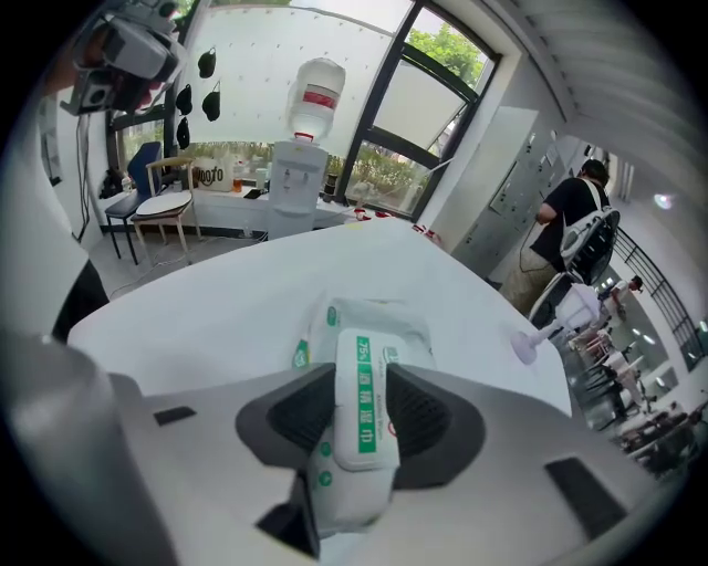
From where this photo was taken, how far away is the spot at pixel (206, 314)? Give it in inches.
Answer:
4.9
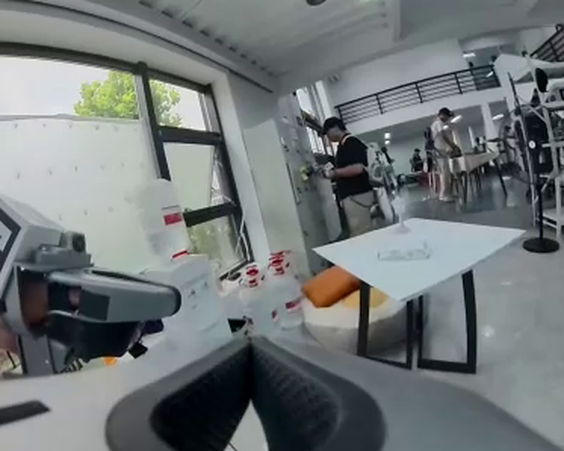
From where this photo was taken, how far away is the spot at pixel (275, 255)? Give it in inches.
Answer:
92.2
